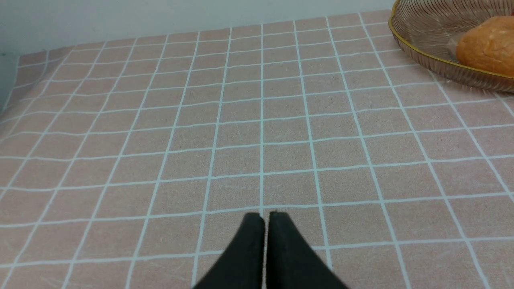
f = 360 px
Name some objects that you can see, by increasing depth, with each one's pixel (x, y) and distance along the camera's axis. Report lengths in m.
1. brown bread roll: [489, 46]; 0.343 m
2. brown wicker basket: [424, 29]; 0.450 m

